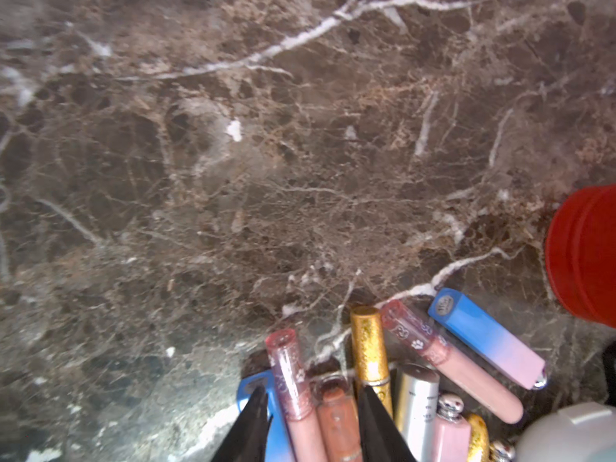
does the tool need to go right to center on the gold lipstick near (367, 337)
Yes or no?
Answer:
Yes.
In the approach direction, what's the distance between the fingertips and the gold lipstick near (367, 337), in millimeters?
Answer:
43
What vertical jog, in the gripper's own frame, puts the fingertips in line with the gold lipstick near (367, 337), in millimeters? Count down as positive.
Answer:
26
